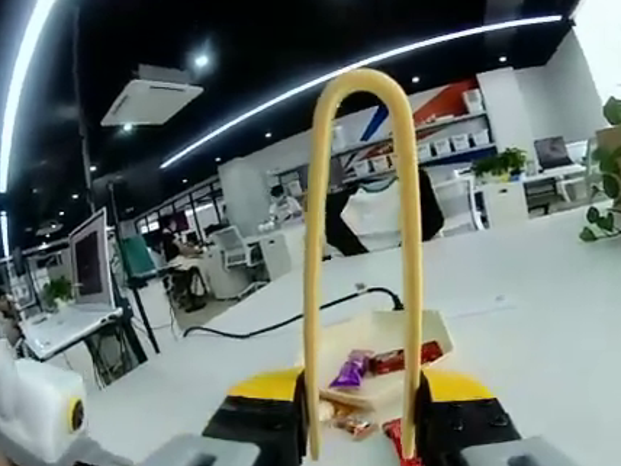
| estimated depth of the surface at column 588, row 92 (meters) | 2.35 |
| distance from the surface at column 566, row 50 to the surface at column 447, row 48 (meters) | 1.81 |
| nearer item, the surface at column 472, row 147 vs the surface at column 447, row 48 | surface at column 447, row 48 |
